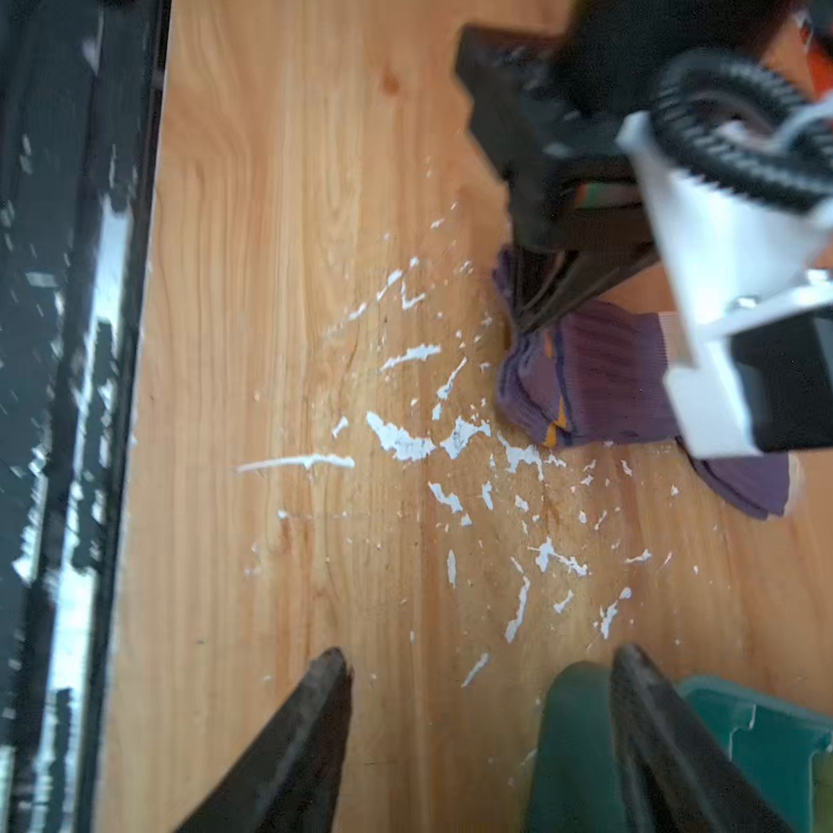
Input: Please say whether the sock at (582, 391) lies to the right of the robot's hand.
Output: Yes
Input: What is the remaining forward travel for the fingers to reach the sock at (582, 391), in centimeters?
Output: About 19.5 cm
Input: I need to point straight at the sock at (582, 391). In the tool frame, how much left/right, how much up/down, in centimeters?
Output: 6.5 cm right, then 3.4 cm down
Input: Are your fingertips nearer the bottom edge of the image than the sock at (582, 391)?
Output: Yes
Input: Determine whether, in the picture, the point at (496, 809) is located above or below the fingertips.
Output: Below
